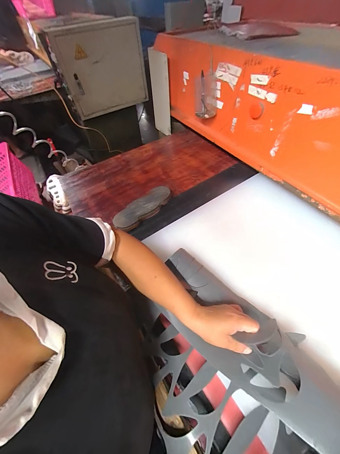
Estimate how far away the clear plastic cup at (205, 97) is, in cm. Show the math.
Edge pixels: (202, 70), (202, 118)
Physical size: about 16.2 cm
Apparent size = 118 - 70 = 48 px
Focal length: about 200 px
Depth = focal length * physical size / apparent size = 200 * 16.2 / 48 = 67.5 cm
